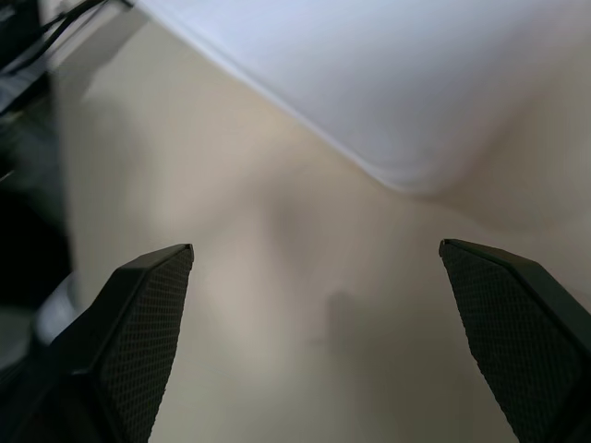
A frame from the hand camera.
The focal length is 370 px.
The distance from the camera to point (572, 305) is 2.5 inches.
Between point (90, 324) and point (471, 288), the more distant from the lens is point (471, 288).
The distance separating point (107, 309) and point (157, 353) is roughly 0.7 inches.
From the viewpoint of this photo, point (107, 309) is 2.5 inches away.
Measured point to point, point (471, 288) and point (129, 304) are 2.9 inches apart.
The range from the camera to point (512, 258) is 3.0 inches.
